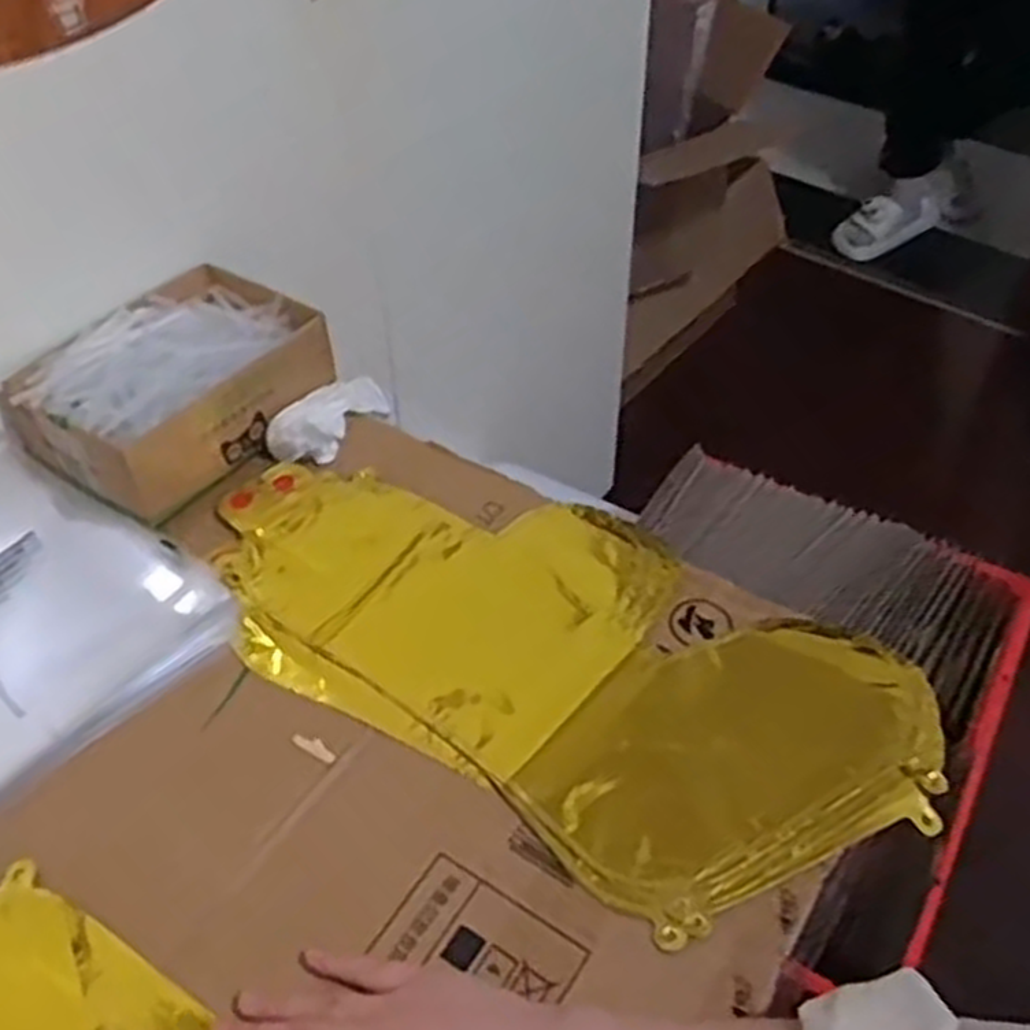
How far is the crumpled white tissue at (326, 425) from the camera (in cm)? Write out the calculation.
Endpoints: (277, 460), (375, 381)
True size ≈ 9.0 cm
Size in pixels = √((375 − 277)² + (460 − 381)²) = 126 px
Focal length ≈ 1070 px
Depth = focal length × true size ÷ size in pixels = 1070 × 9.0 ÷ 126 = 76.4 cm
